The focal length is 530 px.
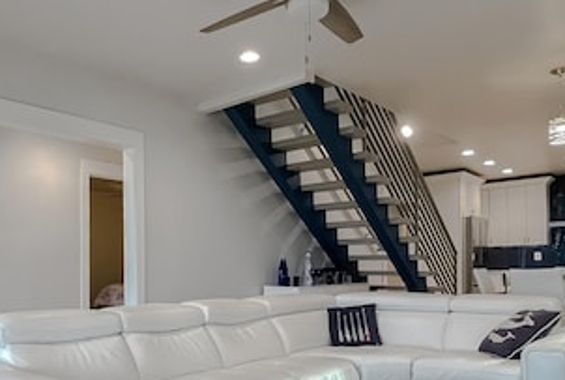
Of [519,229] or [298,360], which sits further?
[519,229]

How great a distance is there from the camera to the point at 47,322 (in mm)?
2486

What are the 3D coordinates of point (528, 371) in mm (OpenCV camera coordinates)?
(1336, 1015, 3029)

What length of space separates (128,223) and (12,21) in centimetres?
183

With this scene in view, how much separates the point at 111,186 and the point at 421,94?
14.5ft

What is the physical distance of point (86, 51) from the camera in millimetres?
3972

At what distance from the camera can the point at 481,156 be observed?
27.2 ft

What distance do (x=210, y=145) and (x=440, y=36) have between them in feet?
7.70

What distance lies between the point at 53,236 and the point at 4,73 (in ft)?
6.78

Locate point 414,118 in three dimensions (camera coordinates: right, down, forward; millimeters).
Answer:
(1355, -712, 6098)

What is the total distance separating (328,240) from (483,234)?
4316 millimetres

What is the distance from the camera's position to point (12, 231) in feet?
16.3

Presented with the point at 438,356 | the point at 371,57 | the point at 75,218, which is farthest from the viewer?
the point at 75,218

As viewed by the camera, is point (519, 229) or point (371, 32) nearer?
point (371, 32)

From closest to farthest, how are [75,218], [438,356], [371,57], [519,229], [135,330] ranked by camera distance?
[135,330] < [438,356] < [371,57] < [75,218] < [519,229]

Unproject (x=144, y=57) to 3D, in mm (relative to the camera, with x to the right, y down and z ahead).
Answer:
(-1067, -989, 4139)

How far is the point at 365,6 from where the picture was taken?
351cm

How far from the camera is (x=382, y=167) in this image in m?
5.30

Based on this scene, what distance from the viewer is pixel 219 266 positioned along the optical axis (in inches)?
210

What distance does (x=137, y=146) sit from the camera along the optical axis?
15.2 ft

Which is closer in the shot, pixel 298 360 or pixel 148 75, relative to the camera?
pixel 298 360

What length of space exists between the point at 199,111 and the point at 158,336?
283 cm

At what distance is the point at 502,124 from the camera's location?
256 inches
